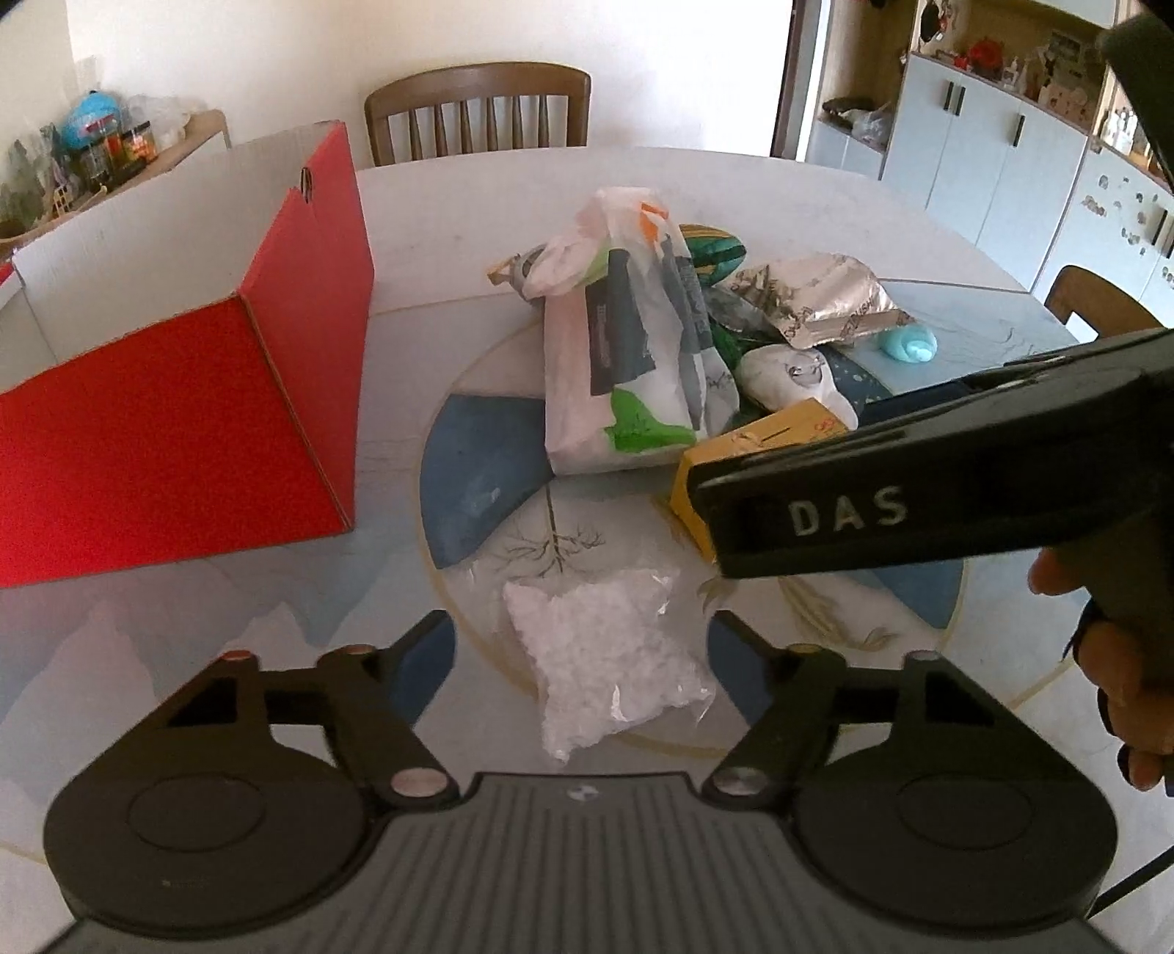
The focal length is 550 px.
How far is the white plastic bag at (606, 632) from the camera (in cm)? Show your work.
Real size ≈ 4.6 cm
Edge pixels: (592, 579), (632, 727)
Apparent size = √((632 − 592)² + (727 − 579)²) = 153 px
Distance from the camera = focal length × real size / apparent size = 550 × 4.6 / 153 = 16.5 cm
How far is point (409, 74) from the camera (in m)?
0.84
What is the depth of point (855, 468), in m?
0.09
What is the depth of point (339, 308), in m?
0.22
